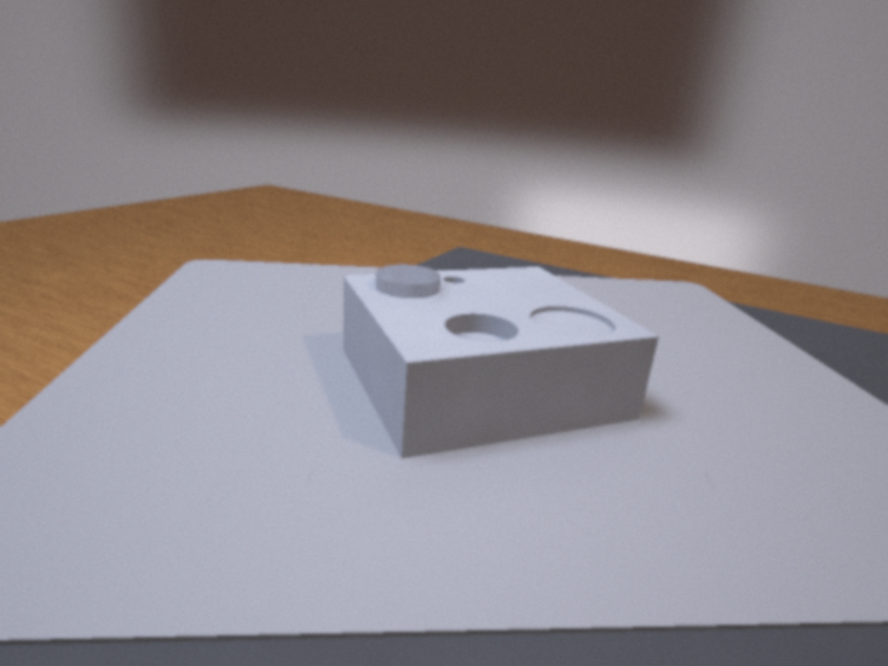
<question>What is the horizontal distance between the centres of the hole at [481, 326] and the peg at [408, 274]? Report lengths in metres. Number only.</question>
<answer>0.076</answer>
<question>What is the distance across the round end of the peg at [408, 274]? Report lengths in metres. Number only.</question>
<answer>0.043</answer>
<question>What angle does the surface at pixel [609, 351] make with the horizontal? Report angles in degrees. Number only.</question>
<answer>89</answer>
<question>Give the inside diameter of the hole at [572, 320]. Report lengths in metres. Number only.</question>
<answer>0.051</answer>
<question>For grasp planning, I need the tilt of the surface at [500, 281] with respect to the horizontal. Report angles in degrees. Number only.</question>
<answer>0</answer>
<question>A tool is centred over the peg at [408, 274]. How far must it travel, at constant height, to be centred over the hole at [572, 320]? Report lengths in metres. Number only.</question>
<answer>0.110</answer>
